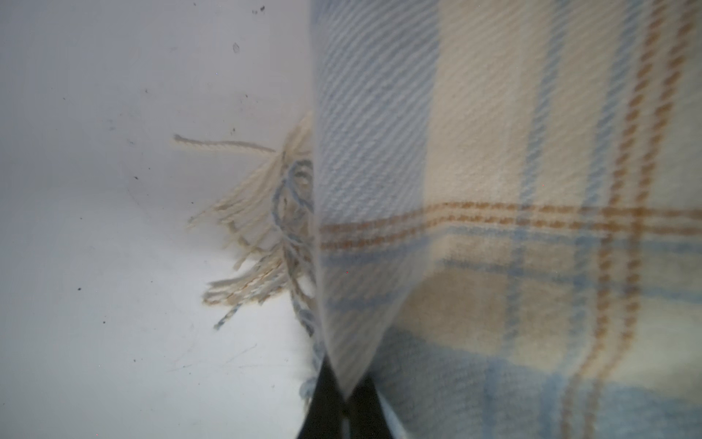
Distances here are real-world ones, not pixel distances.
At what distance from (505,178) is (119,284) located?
233mm

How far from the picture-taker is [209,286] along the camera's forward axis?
16.7 centimetres

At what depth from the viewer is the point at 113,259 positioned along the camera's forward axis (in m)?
0.17

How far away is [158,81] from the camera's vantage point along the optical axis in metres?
0.16

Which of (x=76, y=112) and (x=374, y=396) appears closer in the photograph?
(x=374, y=396)

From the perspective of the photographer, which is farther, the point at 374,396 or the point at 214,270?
the point at 214,270

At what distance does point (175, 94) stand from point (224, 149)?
0.04 m

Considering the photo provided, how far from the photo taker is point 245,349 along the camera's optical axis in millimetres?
169

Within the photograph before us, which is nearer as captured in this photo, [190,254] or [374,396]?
[374,396]

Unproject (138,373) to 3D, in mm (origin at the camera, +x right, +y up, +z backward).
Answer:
(-148, -106, -175)

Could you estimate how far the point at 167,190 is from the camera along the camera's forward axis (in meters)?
0.16

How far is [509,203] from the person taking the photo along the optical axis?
7.2 centimetres

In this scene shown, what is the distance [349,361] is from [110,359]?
8.03 inches

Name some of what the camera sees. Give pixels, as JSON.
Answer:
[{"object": "cloth", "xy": [494, 190]}]

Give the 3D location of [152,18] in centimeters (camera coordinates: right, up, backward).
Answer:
(-12.2, 11.5, -15.5)

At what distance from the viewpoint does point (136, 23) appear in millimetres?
156

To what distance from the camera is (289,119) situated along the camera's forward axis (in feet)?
0.51

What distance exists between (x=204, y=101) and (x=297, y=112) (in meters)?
0.06
